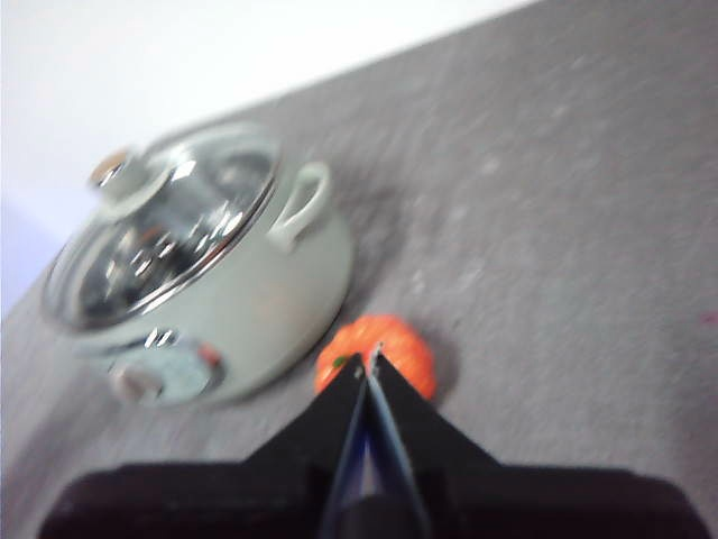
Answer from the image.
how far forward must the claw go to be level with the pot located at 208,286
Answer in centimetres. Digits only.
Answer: 20.0
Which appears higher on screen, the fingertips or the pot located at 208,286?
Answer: the pot located at 208,286
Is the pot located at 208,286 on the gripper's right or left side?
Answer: left
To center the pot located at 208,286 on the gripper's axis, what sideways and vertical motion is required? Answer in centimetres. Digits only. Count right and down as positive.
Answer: (-10.8, 6.4)
